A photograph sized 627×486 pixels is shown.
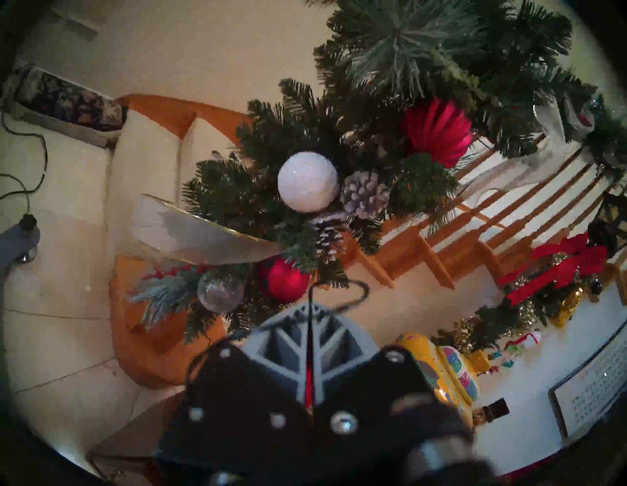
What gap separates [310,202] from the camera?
259 millimetres

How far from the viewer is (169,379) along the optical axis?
62.7 cm

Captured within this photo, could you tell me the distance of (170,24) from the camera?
959mm

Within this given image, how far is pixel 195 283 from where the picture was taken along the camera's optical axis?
1.311ft

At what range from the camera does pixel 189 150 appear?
47.79 inches

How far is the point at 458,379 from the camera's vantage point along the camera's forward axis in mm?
232

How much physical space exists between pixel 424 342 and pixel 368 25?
0.347m

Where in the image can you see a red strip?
[309, 373]

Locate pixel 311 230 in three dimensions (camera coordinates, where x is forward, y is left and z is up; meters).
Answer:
(0.268, -0.002, 0.012)

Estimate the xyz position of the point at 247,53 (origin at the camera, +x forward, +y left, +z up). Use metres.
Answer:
(1.255, 0.360, 1.098)

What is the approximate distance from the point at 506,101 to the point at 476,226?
0.827 metres

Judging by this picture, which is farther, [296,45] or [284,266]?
[296,45]

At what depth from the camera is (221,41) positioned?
1.150 metres

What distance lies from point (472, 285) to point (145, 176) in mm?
1510

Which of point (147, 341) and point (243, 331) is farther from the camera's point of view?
point (147, 341)

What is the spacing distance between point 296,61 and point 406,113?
1.558 metres

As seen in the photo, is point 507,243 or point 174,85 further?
point 174,85

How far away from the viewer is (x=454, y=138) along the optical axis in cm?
20.6
